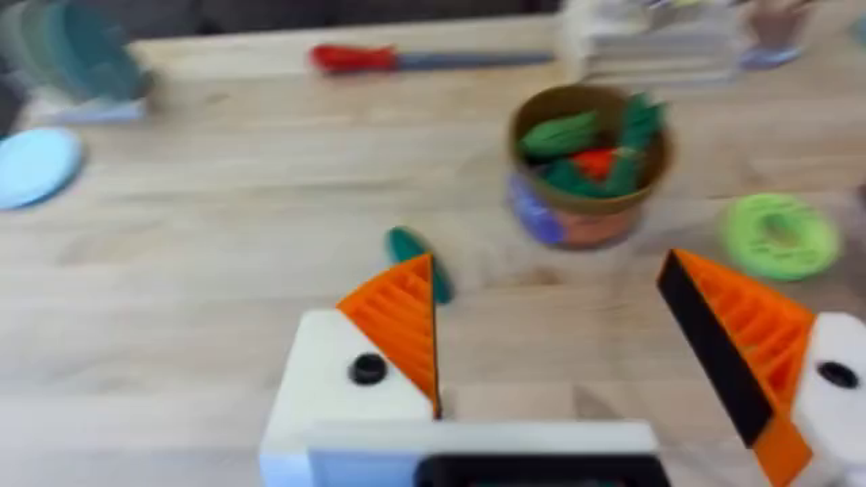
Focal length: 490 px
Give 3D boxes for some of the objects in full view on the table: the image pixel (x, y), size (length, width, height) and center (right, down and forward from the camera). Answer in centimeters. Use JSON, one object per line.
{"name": "green ring", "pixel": [778, 237], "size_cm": [9.0, 8.5, 2.3], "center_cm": [31.7, -0.3, 46.2]}

